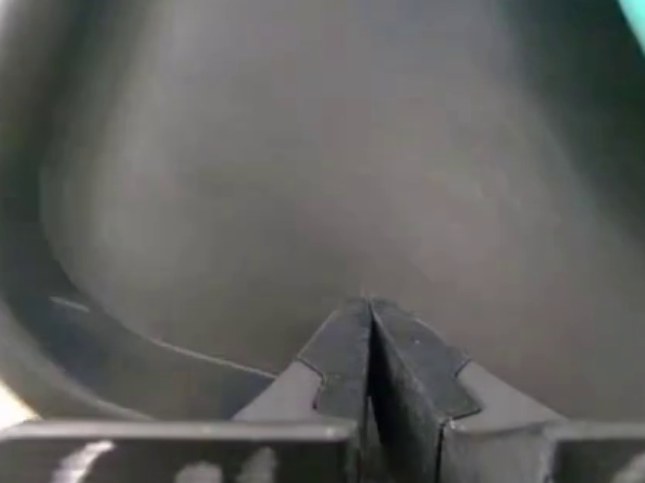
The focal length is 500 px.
Let me know the depth of point (395, 55).
124 millimetres.
Let me know the depth of point (224, 33).
125 millimetres.
Let me know the depth of point (190, 179).
119 millimetres.
Let me know the depth of point (118, 16).
124 millimetres.
Let me know the depth of point (235, 66).
124 millimetres.
